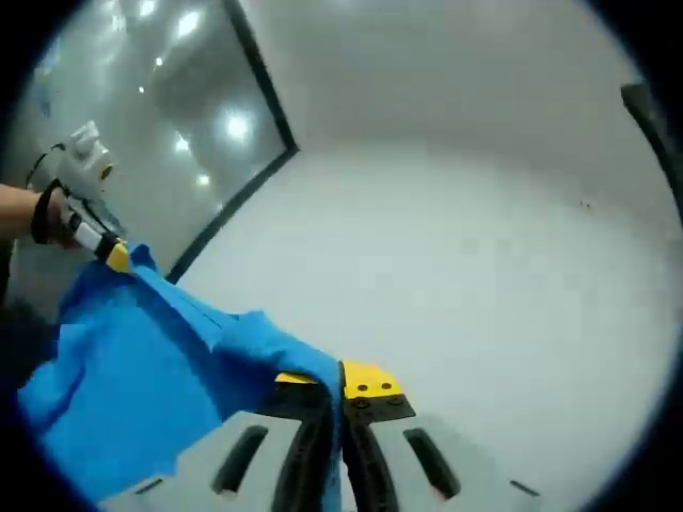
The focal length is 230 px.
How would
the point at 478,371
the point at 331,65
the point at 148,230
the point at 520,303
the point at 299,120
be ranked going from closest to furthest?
the point at 478,371 → the point at 520,303 → the point at 148,230 → the point at 331,65 → the point at 299,120

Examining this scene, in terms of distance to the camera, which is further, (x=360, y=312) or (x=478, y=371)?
(x=360, y=312)

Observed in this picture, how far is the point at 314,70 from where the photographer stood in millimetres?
874

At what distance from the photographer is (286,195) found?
3.333 ft

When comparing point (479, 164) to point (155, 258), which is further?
point (479, 164)

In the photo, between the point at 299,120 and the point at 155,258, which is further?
the point at 299,120

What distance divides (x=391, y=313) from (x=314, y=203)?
568 mm

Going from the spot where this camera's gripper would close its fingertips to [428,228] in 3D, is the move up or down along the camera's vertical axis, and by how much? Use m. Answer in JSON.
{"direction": "up", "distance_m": 0.143}

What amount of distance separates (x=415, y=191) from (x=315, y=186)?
1.484 ft

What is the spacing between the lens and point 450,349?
47.7 centimetres

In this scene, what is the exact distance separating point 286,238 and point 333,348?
1.502 feet

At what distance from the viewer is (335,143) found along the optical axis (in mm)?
1243

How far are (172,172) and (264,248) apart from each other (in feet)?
1.814

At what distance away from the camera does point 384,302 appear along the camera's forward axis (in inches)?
23.61

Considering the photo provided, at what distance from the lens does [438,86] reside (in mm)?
766

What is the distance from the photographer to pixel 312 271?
0.717 metres

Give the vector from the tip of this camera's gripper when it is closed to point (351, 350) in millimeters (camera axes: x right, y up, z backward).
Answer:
(19, -187, -410)

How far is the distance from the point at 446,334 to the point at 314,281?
1.367 feet

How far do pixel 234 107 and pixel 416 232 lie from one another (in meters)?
1.052

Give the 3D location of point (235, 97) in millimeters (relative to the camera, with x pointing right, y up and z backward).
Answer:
(-531, 803, -852)

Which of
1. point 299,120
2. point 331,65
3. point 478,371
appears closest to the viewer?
point 478,371

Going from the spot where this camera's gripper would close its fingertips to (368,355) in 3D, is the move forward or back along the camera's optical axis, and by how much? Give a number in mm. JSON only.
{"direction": "forward", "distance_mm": 392}

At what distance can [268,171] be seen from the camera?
1.191 meters

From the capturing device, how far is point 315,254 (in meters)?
0.757

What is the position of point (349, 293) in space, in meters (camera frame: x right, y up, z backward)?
(0.028, -0.112, -0.640)

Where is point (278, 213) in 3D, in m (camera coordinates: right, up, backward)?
(-0.268, 0.179, -0.946)

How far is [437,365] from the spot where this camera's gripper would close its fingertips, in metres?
0.456
